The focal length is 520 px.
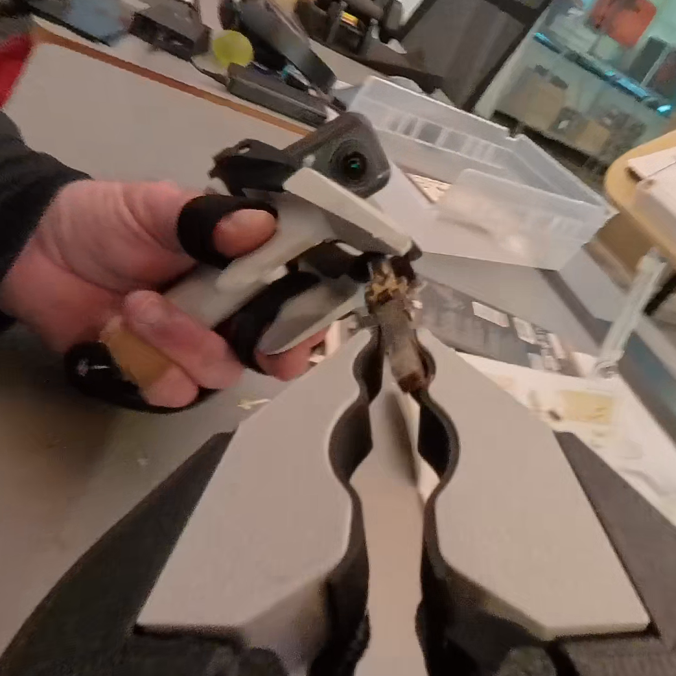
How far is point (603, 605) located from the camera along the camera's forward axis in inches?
2.35

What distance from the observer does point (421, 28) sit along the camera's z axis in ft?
5.763

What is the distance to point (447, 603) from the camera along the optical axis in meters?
0.069

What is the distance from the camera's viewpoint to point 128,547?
7.4 centimetres

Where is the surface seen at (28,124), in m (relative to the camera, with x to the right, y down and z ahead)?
(-0.235, -0.162, 0.456)

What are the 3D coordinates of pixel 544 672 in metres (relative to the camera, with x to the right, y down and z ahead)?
(0.023, 0.037, 0.053)

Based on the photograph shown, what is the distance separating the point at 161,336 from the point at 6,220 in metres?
0.077

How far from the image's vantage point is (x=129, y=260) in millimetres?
235

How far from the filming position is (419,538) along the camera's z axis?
277 mm

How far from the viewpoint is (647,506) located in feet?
0.238

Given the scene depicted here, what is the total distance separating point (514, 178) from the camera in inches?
30.68

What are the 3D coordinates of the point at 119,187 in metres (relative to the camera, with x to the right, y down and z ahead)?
(-0.088, -0.060, 0.236)

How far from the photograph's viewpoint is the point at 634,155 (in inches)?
17.00
